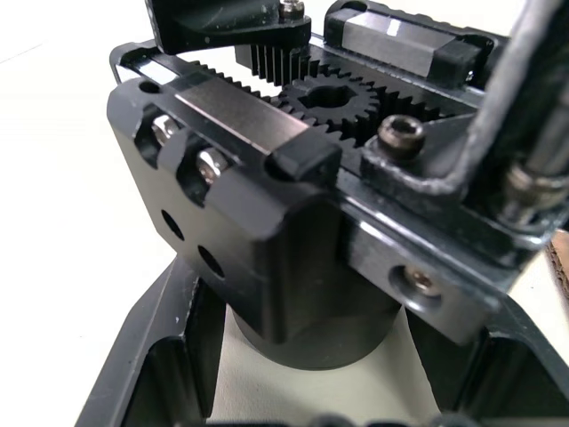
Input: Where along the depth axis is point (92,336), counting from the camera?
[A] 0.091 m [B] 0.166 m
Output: A
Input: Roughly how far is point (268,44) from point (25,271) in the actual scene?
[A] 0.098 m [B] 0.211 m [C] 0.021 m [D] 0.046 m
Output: A
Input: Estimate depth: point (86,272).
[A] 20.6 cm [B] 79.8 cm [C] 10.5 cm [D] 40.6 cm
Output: C
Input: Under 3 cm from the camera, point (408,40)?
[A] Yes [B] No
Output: B
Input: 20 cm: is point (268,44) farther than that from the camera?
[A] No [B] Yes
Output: A
